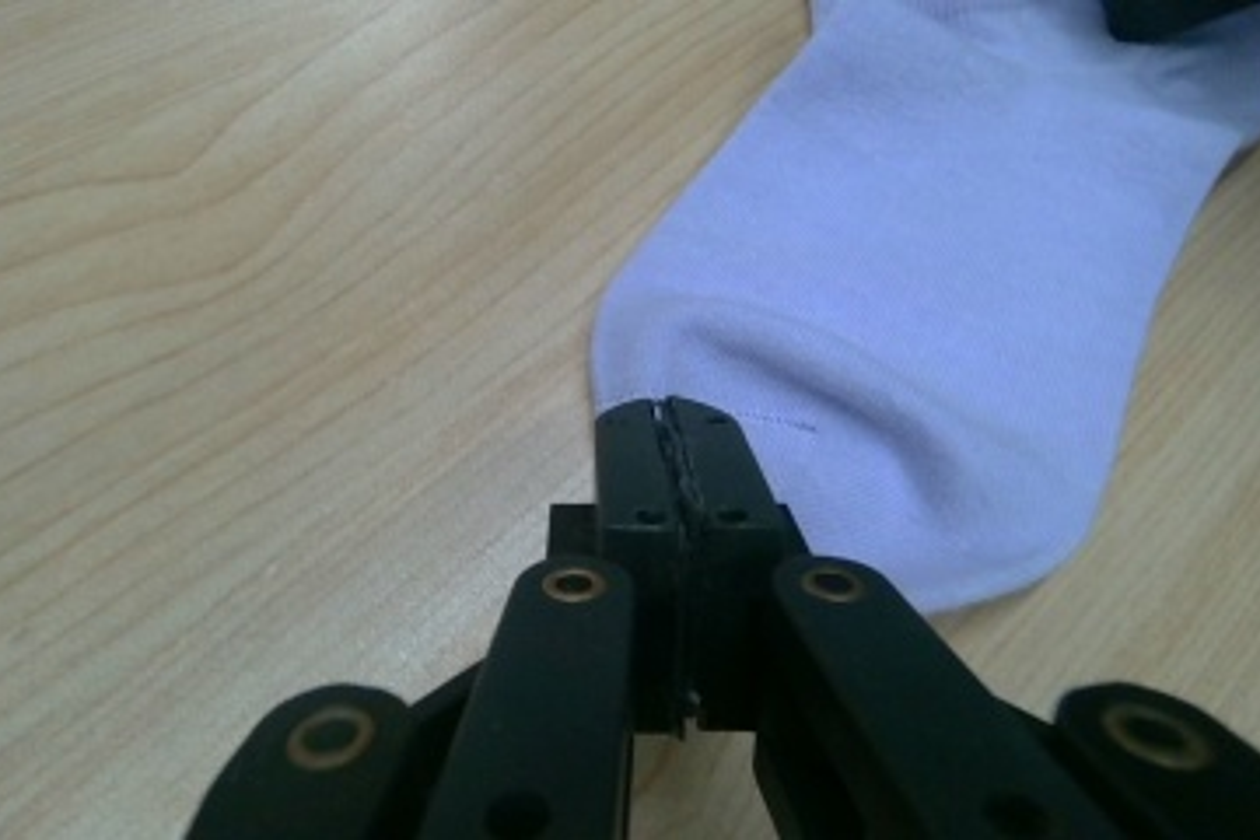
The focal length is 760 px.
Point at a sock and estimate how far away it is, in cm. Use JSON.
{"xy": [887, 288], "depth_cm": 12.1}
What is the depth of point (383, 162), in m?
0.141
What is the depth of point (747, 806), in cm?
9.8
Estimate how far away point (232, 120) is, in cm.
14.3
